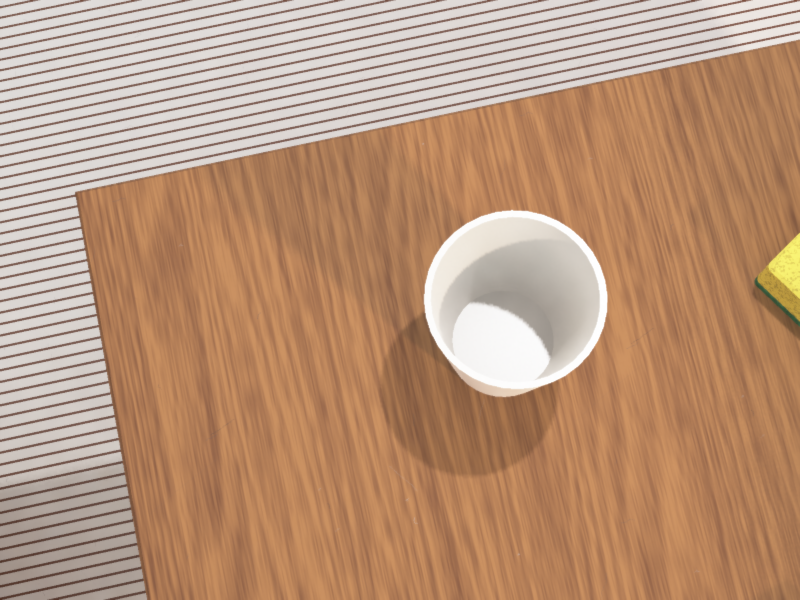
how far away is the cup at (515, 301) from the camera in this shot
Approximately 81.7 cm
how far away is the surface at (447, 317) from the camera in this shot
Approximately 78.3 cm
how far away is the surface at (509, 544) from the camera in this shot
Approximately 79.2 cm
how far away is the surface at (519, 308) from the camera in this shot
Approximately 81.6 cm
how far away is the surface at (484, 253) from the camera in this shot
Approximately 76.0 cm
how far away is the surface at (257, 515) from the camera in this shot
Approximately 79.7 cm
